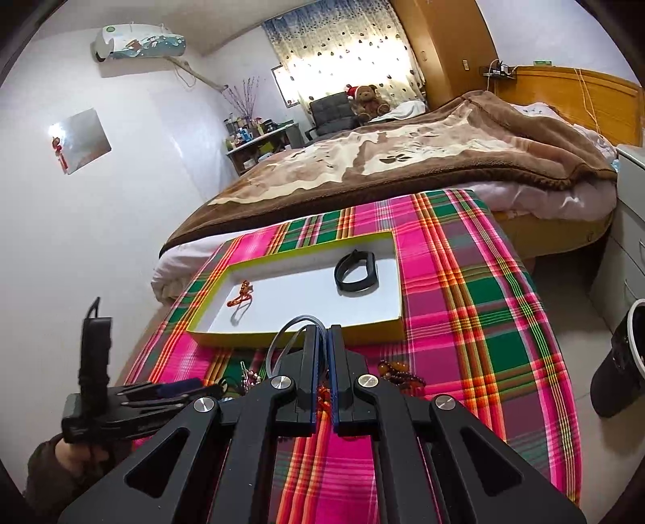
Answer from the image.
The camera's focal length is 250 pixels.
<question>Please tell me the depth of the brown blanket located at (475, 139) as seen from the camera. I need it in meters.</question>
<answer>Approximately 0.820 meters.</answer>
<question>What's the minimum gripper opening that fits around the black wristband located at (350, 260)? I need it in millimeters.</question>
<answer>It's about 54 millimeters across.</answer>
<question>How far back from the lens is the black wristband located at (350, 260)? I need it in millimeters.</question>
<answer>It's 329 millimeters away.</answer>
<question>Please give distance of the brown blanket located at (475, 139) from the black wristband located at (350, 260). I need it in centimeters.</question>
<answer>roughly 98.3 centimeters</answer>
